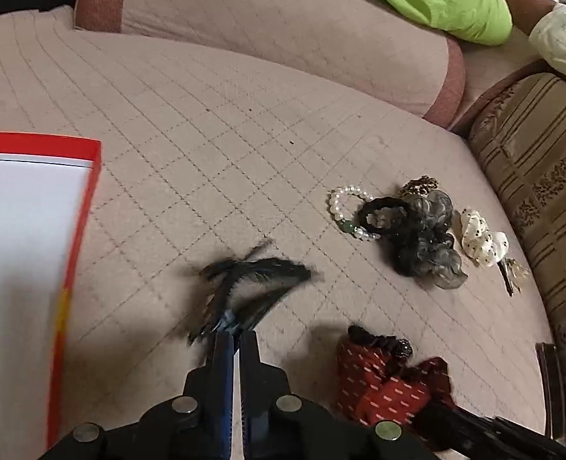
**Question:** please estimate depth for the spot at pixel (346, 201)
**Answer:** 328mm

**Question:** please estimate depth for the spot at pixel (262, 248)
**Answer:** 250mm

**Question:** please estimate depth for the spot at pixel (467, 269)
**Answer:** 362mm

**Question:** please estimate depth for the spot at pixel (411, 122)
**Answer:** 559mm

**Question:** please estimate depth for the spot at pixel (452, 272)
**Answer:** 282mm

